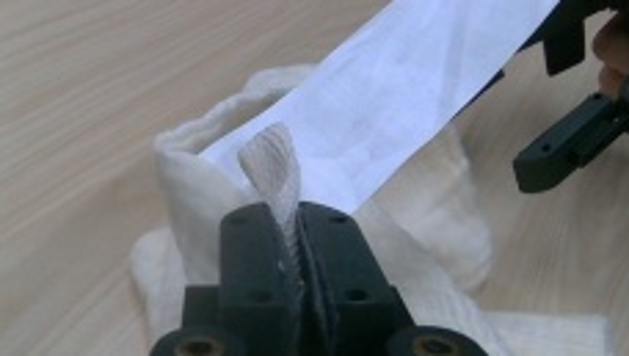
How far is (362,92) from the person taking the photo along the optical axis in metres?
0.149

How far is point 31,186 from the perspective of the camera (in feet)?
0.774

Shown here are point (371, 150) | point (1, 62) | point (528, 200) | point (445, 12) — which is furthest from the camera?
point (528, 200)

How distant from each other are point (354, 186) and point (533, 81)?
30.9cm

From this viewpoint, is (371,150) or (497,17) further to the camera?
(497,17)

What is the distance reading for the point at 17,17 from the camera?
0.318 meters

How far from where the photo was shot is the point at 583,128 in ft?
0.743

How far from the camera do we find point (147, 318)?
0.680 feet

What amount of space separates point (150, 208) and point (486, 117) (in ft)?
0.695

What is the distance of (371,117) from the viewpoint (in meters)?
0.146

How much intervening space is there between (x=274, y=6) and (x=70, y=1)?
130mm

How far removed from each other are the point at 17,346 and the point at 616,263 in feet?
0.876

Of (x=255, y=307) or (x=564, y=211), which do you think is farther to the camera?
(x=564, y=211)

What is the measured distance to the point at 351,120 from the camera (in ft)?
0.476

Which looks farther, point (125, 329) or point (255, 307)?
point (125, 329)

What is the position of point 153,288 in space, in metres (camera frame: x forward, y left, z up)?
(0.214, 0.060, -0.041)

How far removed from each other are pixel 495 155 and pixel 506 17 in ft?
0.566

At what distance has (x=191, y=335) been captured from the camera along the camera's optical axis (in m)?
0.069

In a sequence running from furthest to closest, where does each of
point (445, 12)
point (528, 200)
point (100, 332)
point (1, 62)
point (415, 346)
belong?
1. point (528, 200)
2. point (1, 62)
3. point (100, 332)
4. point (445, 12)
5. point (415, 346)

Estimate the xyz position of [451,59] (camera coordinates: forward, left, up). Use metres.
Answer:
(0.162, -0.034, 0.030)

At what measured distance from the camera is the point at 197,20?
36.4 centimetres

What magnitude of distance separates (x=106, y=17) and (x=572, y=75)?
1.003 ft

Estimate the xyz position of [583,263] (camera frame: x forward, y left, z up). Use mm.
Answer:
(296, -123, -40)
